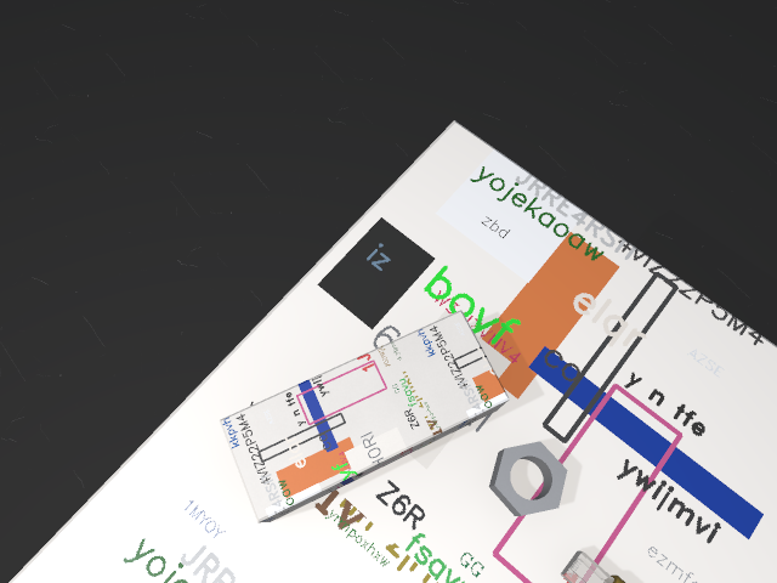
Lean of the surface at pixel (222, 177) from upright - 90°
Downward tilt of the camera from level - 70°
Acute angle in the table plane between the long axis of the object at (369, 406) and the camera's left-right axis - 25°
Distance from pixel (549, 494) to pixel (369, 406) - 8 centimetres
